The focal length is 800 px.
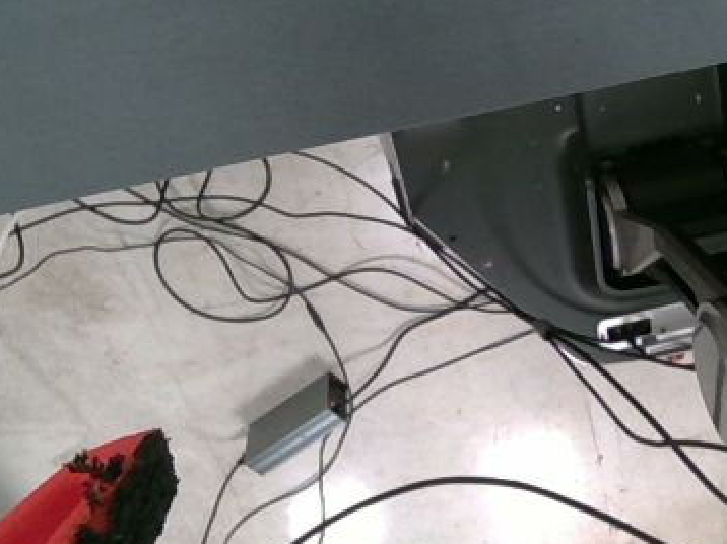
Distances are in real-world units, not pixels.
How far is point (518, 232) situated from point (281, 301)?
515mm

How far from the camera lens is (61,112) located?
264mm

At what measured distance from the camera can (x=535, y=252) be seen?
1015 mm

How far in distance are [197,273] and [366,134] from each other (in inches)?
43.78

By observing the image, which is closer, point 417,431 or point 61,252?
point 61,252

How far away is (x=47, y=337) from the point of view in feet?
4.65

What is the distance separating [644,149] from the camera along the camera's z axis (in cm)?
93.5

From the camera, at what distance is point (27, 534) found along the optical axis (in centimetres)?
7.9

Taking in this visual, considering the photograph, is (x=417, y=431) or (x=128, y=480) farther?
(x=417, y=431)

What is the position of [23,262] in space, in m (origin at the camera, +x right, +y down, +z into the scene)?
(-0.525, -0.013, 1.334)

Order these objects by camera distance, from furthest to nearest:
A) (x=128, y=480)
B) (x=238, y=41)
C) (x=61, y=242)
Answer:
(x=61, y=242) > (x=238, y=41) > (x=128, y=480)

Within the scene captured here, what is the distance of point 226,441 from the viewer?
1.56 metres

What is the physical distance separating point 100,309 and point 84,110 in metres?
1.18

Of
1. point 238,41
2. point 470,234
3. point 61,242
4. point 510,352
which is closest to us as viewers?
point 238,41

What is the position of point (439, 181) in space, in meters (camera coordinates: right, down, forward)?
(0.094, -0.109, 0.961)

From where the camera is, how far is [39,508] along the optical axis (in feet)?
0.27

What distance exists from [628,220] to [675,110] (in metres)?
0.15

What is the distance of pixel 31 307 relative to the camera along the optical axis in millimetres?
1381

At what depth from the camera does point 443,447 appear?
1.57 m

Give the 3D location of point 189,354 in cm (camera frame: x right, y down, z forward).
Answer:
(-29.6, 14.4, 144.3)

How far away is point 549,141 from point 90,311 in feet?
2.75

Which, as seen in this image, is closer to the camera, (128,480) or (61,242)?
(128,480)

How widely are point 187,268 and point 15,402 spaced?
1.414ft
